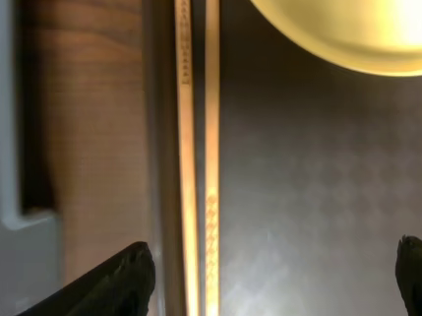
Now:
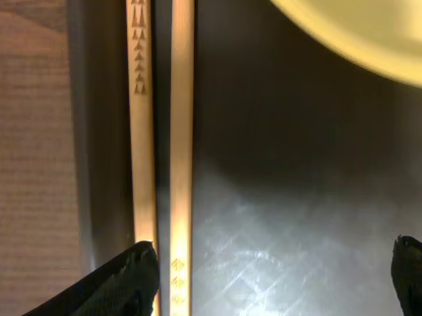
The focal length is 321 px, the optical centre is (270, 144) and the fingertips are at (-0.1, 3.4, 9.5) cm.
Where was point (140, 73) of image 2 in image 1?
[185, 64]
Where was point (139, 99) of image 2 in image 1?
[184, 87]
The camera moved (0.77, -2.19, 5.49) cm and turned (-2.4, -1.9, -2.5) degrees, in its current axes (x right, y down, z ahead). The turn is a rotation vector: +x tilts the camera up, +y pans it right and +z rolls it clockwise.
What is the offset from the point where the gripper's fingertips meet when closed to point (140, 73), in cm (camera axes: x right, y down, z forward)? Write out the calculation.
Same point in image 1: (185, 64)
Lens distortion: small
Corrected for the turn = (185, 64) rotated by (2.4, 1.9, 2.5) degrees = (199, 47)
Shift in x = 199 - 140 = 59 px
Pixels from centre = 199 - 270 = -71 px
Depth = (focal length * move right - pixels from centre * move ahead) / shift = (321 * 0.77 - (-71) * 5.49) / 59 = (247.17 - (-389.79)) / 59 = 636.96 / 59 = 10.8 cm
Right of the camera = (x - centre x) * depth / focal length = (140 - 270) * 10.8 / 321 = -4.4 cm
Down from the camera = (y - centre y) * depth / focal length = (73 - 144) * 10.8 / 321 = -2.4 cm
Offset = (right, down, depth) - fingertips = (-4.4, -2.4, 10.8) - (-0.1, 3.4, 9.5) = (-4.3, -5.8, 1.3) cm
Between the fingers? no
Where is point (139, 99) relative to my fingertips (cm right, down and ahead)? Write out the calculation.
Same point in image 1: (184, 87)
Lens distortion: small
Corrected for the turn = (184, 87) rotated by (2.4, 1.9, 2.5) degrees = (197, 70)
Shift in x = 197 - 139 = 58 px
Pixels from centre = 197 - 270 = -73 px
Depth = (focal length * move right - pixels from centre * move ahead) / shift = (321 * 0.77 - (-73) * 5.49) / 58 = (247.17 - (-400.77)) / 58 = 647.94 / 58 = 11.2 cm
Right of the camera = (x - centre x) * depth / focal length = (139 - 270) * 11.2 / 321 = -4.6 cm
Down from the camera = (y - centre y) * depth / focal length = (99 - 144) * 11.2 / 321 = -1.6 cm
Offset = (right, down, depth) - fingertips = (-4.6, -1.6, 11.2) - (-0.1, 3.4, 9.5) = (-4.5, -5.0, 1.7) cm
Between the fingers? no
